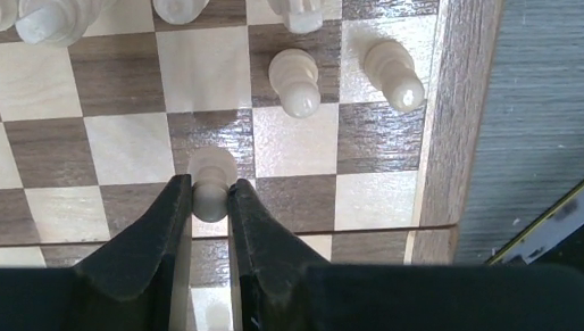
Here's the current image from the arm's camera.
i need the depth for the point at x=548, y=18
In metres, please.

0.195 m

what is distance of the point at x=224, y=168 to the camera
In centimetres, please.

15.0 cm

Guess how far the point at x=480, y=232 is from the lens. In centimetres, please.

25.1 cm

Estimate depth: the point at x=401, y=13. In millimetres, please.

162 mm

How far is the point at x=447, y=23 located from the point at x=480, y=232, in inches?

4.8 in

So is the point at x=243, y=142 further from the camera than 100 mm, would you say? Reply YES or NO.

YES

